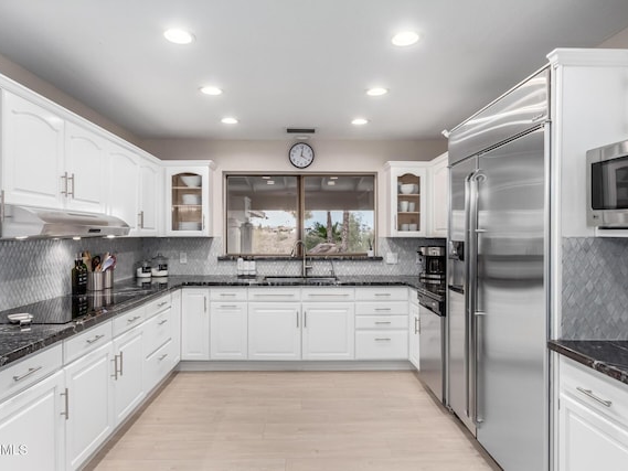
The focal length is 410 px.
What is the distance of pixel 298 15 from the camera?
6.81ft

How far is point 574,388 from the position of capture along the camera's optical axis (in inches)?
68.4

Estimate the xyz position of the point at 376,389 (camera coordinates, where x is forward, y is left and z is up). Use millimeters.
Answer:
(3629, -552, -1362)

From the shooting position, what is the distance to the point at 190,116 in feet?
12.4

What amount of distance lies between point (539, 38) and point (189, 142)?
143 inches

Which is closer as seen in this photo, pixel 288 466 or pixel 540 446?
pixel 540 446

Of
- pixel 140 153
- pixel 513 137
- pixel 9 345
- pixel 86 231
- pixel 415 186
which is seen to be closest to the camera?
pixel 9 345

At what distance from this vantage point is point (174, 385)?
3.70 meters

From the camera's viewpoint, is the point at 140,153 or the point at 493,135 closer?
the point at 493,135

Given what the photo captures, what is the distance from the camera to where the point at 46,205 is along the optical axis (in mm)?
2301

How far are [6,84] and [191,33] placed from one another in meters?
0.95

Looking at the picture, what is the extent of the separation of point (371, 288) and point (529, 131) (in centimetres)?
240

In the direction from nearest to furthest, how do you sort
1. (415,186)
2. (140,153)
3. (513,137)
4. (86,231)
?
(513,137)
(86,231)
(140,153)
(415,186)

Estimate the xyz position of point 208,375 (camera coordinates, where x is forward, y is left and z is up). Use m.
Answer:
(3.98, 1.04, -1.37)

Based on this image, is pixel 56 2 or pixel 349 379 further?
pixel 349 379

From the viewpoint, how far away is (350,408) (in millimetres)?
3222

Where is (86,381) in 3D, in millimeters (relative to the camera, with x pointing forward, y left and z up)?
(2230, 1258, -806)

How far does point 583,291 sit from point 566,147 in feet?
2.12

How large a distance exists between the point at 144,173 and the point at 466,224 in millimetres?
2934

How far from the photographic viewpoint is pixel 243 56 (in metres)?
2.54

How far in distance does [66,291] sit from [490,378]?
10.1 ft

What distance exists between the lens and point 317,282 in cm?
413

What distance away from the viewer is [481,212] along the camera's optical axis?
2438mm
